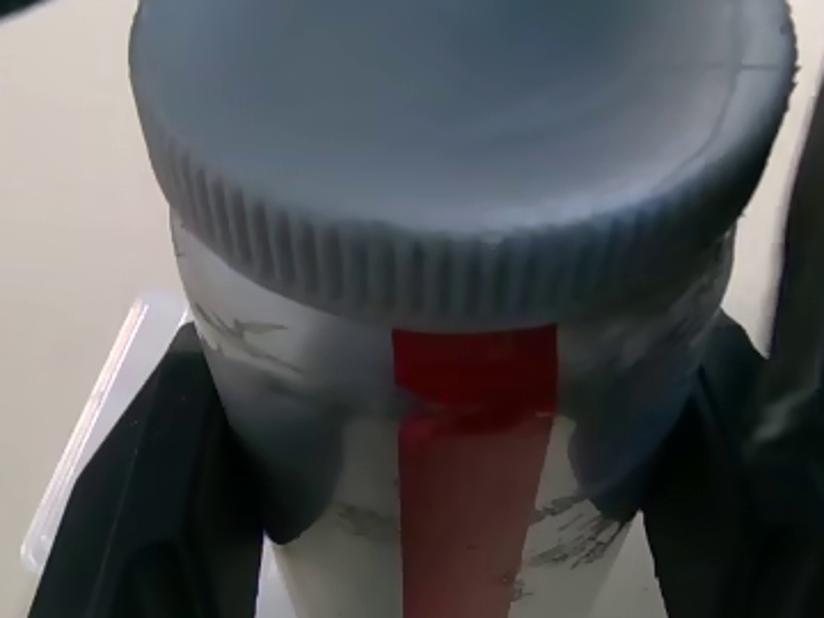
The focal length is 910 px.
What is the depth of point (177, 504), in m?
0.083
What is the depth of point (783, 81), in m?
0.068
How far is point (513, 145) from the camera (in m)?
0.063
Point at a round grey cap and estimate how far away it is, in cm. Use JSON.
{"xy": [465, 99], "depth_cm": 6.6}
